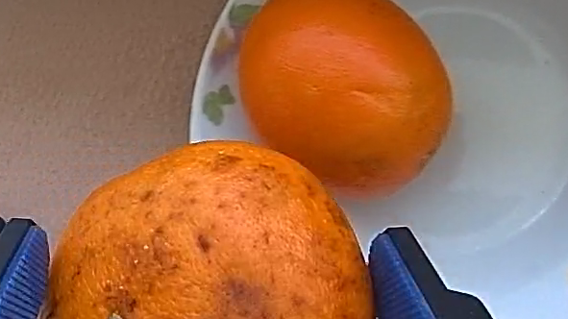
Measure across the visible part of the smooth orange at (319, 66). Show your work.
Physical size: about 7.0 cm
Edges: (251, 21), (439, 146)
Size in pixels = sqrt((439 - 251)^2 + (146 - 21)^2) = 226 px
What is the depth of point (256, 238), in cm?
9.8
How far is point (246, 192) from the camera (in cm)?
10.4
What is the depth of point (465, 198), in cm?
18.6
